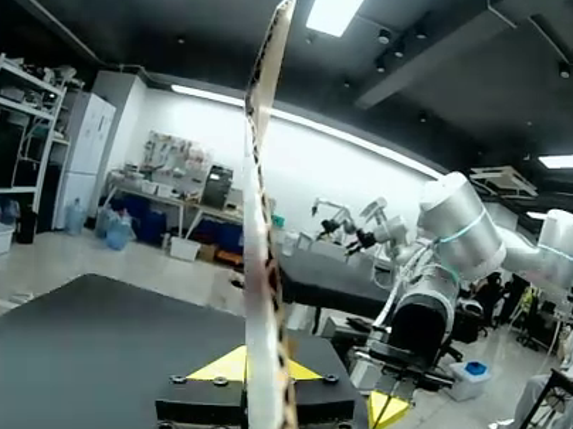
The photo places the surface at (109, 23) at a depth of 3.1 meters.
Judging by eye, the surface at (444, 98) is 3.6 meters from the camera.
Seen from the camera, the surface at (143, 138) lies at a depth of 4.7 meters.
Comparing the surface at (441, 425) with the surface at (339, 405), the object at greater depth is the surface at (441, 425).
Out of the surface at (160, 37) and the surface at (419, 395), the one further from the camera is the surface at (160, 37).
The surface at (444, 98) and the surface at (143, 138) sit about 4.8 meters from each other.
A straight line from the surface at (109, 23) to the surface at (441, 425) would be 5.8 meters long.
